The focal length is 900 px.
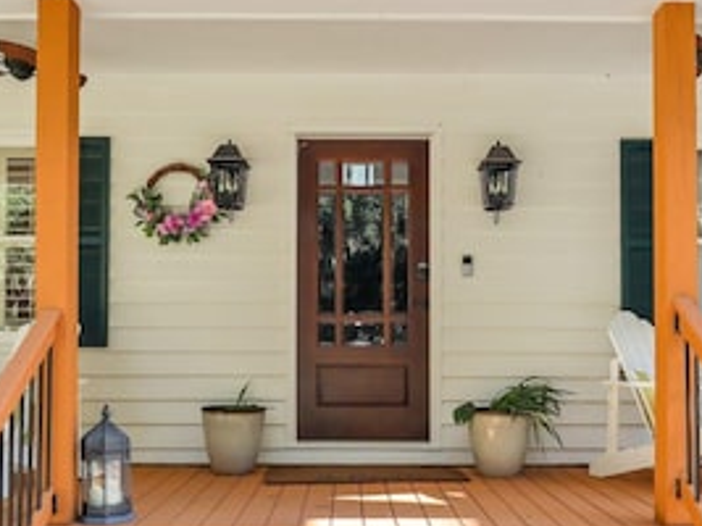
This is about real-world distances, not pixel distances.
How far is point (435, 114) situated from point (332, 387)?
174 cm

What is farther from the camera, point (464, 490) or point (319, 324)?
point (319, 324)

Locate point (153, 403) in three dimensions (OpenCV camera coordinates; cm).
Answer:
(-117, 84, 526)

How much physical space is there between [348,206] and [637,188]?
1.71 metres

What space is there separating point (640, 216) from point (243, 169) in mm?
2335

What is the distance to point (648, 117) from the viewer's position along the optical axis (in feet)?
17.8

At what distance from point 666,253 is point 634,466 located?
133 cm

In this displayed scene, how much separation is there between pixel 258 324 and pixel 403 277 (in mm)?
911

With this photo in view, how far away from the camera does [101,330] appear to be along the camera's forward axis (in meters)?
5.23

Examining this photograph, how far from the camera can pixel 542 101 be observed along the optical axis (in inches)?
214

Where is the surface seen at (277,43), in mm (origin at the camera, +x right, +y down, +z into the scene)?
(-385, -1142, 4833)

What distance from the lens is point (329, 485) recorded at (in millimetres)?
4508

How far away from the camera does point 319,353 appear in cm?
534

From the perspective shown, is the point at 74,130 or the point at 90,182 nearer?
the point at 74,130

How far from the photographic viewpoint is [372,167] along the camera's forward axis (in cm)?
546

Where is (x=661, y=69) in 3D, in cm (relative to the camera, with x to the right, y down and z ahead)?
(128, -79, 377)

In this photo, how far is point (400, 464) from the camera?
5210 millimetres

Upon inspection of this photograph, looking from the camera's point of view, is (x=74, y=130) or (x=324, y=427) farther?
(x=324, y=427)

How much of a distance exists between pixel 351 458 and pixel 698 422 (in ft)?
7.54

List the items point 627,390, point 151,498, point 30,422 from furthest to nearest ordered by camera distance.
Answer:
point 627,390 → point 151,498 → point 30,422

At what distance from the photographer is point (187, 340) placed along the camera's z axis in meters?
5.29

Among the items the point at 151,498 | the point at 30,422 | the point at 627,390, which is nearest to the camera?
the point at 30,422

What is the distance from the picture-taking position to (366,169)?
546 cm
